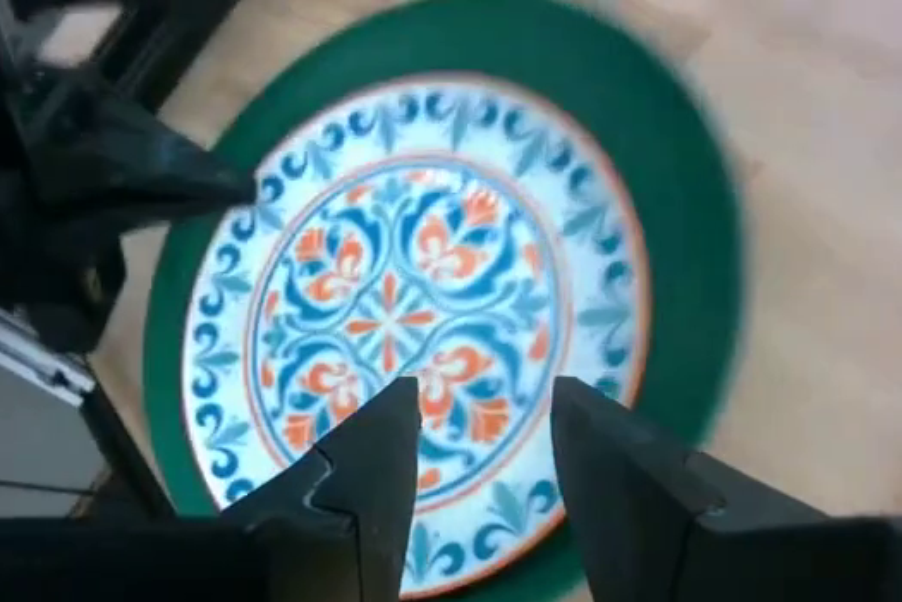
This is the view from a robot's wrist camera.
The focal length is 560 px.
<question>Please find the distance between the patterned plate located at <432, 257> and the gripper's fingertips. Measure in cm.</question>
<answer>Close to 13.5 cm.</answer>
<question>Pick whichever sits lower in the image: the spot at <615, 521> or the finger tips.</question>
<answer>In the image, the spot at <615, 521> appears lower than the finger tips.</answer>
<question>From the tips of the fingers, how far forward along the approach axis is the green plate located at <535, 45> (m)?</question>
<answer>0.144 m from the fingertips.</answer>
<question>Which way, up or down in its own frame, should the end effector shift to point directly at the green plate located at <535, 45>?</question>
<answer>Move the gripper up.</answer>
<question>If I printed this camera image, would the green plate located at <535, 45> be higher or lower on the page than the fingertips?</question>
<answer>The green plate located at <535, 45> is higher in the camera image.</answer>
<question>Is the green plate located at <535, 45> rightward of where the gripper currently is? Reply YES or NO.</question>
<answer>YES</answer>
